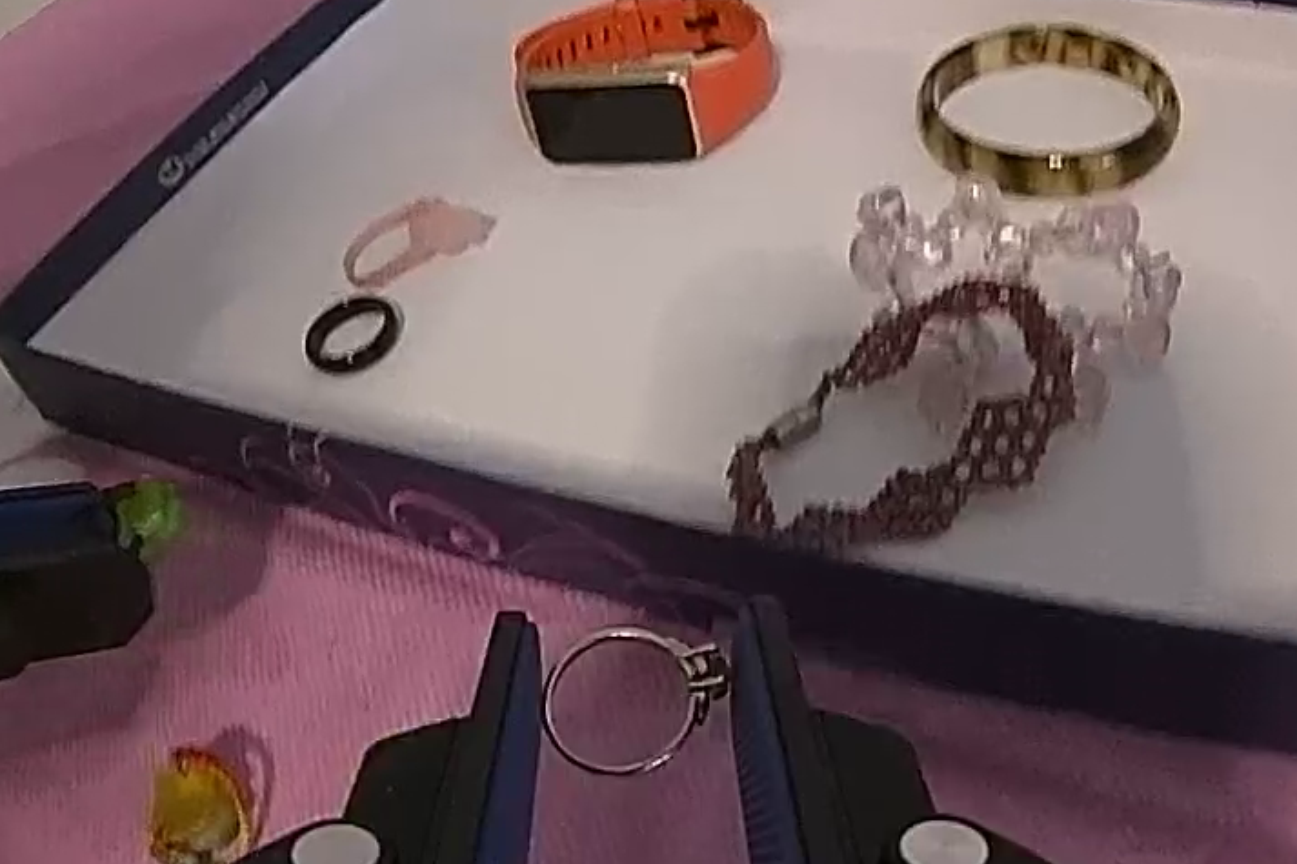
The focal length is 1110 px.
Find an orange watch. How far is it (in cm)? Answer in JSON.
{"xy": [637, 75], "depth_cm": 25.1}
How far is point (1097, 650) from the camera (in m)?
0.130
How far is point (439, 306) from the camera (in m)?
0.247
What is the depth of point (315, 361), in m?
0.241
